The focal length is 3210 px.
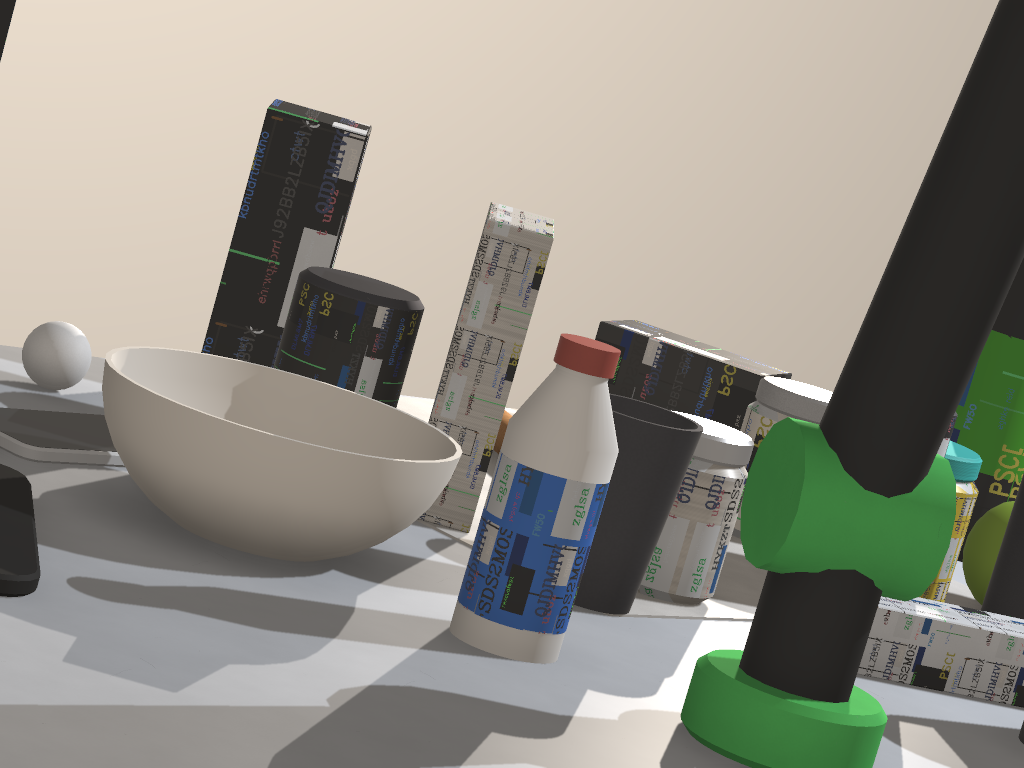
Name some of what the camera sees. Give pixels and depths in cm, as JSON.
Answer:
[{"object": "bottle", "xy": [542, 510], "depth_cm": 152.0}, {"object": "box", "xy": [487, 352], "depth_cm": 176.5}]

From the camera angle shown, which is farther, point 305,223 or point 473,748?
point 305,223

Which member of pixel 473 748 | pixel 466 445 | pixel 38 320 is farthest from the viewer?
pixel 38 320

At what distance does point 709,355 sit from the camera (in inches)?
87.31

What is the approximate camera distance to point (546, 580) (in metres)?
1.527

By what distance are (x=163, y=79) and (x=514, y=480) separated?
166.20 inches

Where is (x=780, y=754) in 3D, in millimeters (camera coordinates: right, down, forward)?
(122, 168, 1452)

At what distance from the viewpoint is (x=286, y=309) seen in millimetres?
1929

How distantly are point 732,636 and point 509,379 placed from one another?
18.9cm

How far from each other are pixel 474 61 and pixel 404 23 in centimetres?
16.7

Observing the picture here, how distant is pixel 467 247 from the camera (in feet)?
19.834

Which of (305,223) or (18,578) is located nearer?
(18,578)

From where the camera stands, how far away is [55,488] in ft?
5.292

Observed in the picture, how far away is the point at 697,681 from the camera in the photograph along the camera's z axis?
58.36 inches

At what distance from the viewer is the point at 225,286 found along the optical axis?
6.320ft

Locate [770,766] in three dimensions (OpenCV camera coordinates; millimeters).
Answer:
(117, 173, 1453)

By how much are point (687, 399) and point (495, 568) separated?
69.9cm

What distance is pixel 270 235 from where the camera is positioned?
6.305 ft
